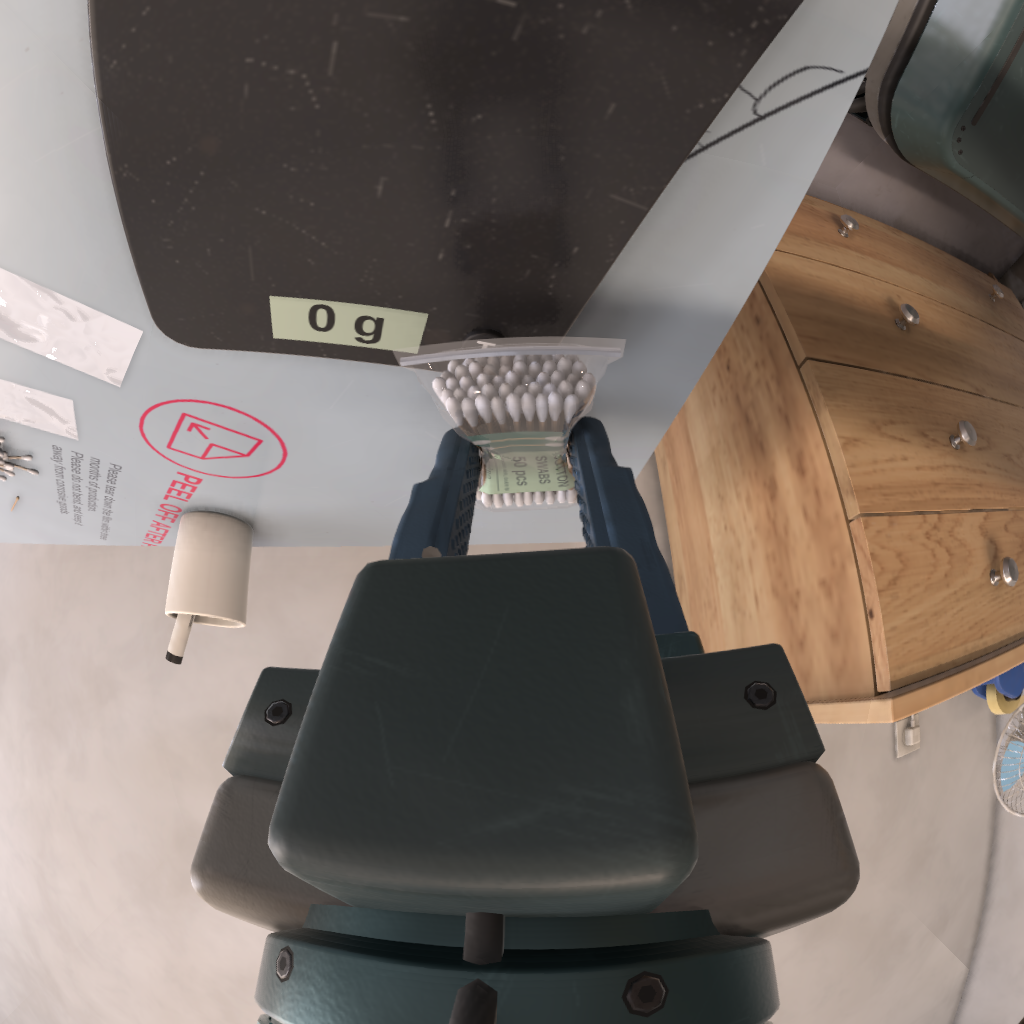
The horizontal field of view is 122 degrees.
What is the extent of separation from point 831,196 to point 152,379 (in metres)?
1.032

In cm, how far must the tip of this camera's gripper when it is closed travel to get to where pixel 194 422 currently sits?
21.5

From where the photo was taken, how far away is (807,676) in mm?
419

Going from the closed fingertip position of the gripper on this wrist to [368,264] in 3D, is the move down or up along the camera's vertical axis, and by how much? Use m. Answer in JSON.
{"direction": "up", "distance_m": 0.058}

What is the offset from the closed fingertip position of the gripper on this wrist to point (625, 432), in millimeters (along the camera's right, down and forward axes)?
(66, -25, 122)

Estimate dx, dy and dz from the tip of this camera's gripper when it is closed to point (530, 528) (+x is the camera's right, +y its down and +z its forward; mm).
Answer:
(13, 40, 284)

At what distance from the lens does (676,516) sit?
0.799m

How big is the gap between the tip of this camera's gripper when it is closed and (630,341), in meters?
0.086

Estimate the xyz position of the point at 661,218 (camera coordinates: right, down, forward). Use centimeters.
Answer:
(5.3, -10.5, 14.3)

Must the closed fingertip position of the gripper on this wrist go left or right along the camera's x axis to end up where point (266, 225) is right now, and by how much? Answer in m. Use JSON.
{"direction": "left", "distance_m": 0.081}

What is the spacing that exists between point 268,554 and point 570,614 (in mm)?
894

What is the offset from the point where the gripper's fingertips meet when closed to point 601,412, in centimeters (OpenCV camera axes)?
(4.7, -3.3, 10.0)

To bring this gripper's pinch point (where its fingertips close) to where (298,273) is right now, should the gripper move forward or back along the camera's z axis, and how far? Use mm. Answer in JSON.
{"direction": "back", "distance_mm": 28}

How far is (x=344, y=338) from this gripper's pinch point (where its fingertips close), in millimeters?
83

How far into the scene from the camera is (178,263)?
12.2 centimetres

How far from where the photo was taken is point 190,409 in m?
0.232

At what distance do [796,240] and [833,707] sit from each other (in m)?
0.582

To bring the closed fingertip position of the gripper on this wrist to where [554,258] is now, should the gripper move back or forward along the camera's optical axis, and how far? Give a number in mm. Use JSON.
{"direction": "back", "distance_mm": 24}

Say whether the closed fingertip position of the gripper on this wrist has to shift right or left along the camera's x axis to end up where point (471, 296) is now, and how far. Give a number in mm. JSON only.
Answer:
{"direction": "left", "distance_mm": 19}

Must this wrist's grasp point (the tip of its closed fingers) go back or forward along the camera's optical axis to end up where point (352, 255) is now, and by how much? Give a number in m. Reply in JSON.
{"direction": "back", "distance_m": 0.032}
